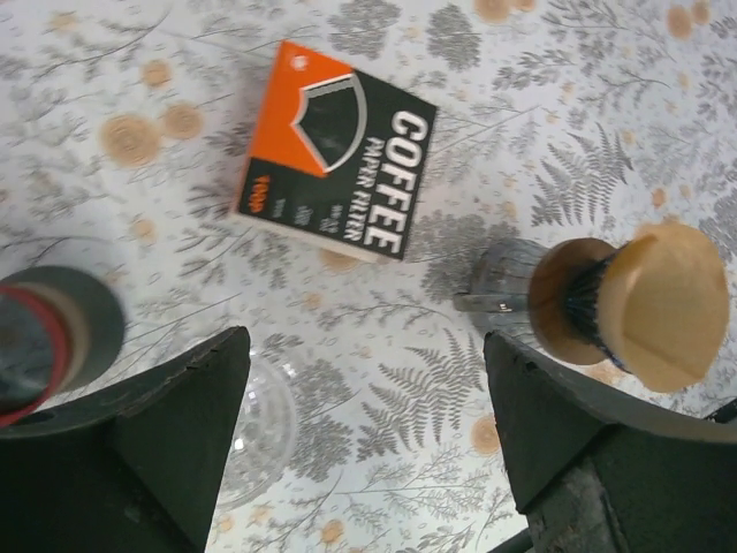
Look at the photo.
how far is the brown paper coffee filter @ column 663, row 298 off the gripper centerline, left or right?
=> In the left-right direction, the brown paper coffee filter @ column 663, row 298 is displaced from the claw by 8.0 in right.
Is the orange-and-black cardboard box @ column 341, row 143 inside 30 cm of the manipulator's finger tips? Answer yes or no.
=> yes
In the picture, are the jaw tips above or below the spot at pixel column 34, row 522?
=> In the picture, the jaw tips are above the spot at pixel column 34, row 522.
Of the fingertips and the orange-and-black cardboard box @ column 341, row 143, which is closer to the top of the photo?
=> The orange-and-black cardboard box @ column 341, row 143 is nearer the top of the photo than the fingertips.
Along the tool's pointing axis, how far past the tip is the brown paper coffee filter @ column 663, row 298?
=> Along the tool axis, the brown paper coffee filter @ column 663, row 298 sits beyond the tool tip by 4.3 in.
